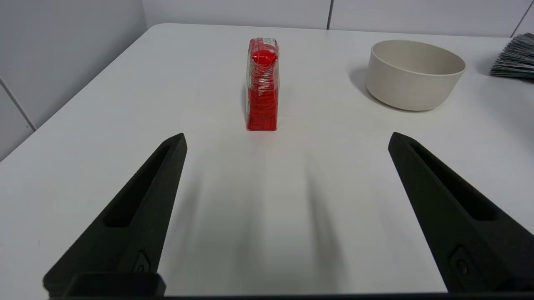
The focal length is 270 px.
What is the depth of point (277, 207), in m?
0.225
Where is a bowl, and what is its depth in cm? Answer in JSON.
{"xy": [397, 82], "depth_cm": 32.2}
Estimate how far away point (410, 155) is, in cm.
10.6
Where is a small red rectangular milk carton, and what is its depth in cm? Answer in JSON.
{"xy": [262, 65], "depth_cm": 25.3}
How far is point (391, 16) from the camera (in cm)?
57.0
